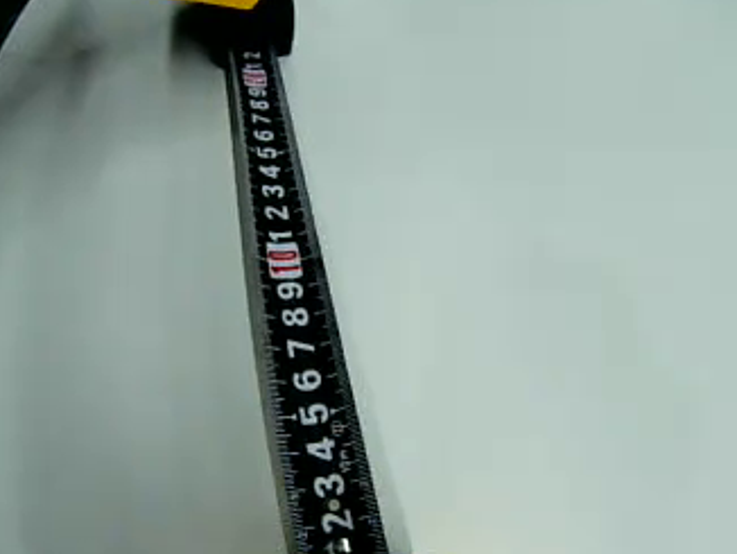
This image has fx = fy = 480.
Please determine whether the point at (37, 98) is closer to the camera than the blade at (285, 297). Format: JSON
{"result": false}
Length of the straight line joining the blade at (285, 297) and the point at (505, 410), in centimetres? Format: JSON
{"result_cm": 7.6}
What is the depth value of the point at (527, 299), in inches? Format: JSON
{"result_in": 6.3}
